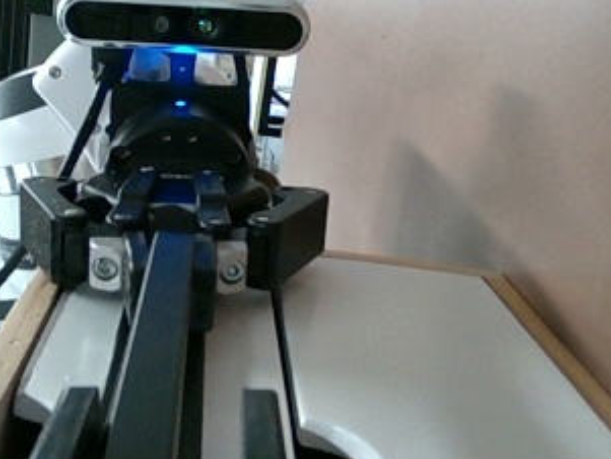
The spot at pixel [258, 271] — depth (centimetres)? 27.7
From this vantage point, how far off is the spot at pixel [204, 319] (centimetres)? 22.9
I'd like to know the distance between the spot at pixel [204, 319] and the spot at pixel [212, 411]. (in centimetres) 2.8
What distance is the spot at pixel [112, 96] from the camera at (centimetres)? 34.0
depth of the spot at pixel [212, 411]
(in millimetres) 212
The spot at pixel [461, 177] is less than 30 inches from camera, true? Yes
